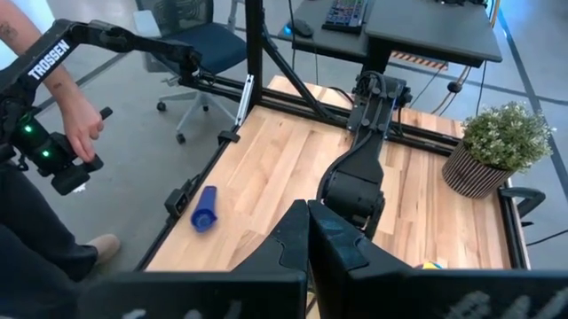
- what's the real distance point x=139, y=215 to point x=101, y=151
- ~0.60 m
- what's the real distance point x=408, y=216 to point x=416, y=251
- ~0.09 m
- what's the real distance point x=156, y=77 to point x=362, y=134
- ~2.40 m
- How far does the camera sit from point x=139, y=215?
- ~1.56 m
- At what distance from the camera does point x=200, y=159 appear?
- ~1.84 m
- Estimate the depth separation of point x=416, y=251 relative to point x=362, y=134.
- ~0.23 m
- Say which is more distant from the camera: point x=101, y=151 or point x=408, y=216.
- point x=101, y=151
- Distance of point x=156, y=77 from the lens?
- ~2.39 m
